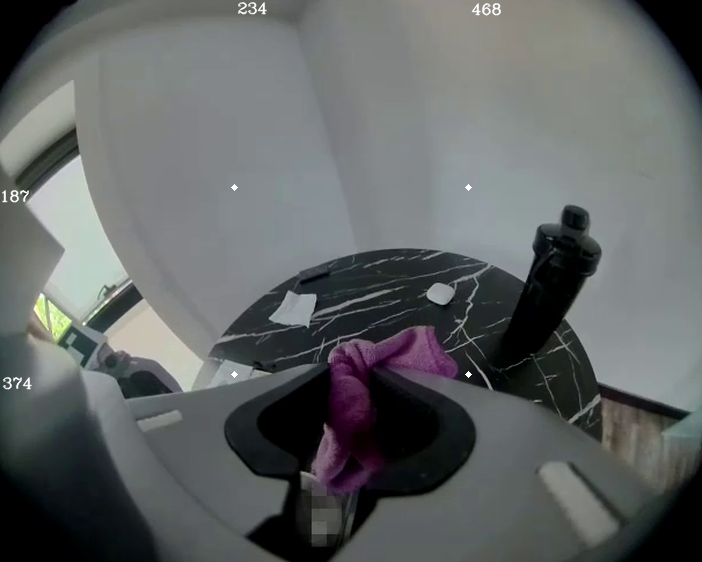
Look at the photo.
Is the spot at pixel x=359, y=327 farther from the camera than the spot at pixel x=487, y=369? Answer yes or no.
yes

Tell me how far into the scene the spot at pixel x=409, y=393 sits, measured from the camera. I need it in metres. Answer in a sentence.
The spot at pixel x=409, y=393 is at a depth of 0.070 meters.

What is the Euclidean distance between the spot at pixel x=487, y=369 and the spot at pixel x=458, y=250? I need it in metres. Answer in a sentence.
The spot at pixel x=487, y=369 and the spot at pixel x=458, y=250 sit about 0.574 meters from each other.

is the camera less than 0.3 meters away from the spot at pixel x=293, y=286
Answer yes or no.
no

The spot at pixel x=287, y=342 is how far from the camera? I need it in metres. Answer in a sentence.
From where the picture was taken, the spot at pixel x=287, y=342 is about 0.345 meters away.

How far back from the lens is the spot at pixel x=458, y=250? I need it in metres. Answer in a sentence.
The distance between the lens and the spot at pixel x=458, y=250 is 0.657 meters.

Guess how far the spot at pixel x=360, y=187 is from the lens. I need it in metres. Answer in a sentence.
The spot at pixel x=360, y=187 has a depth from the camera of 0.834 meters.

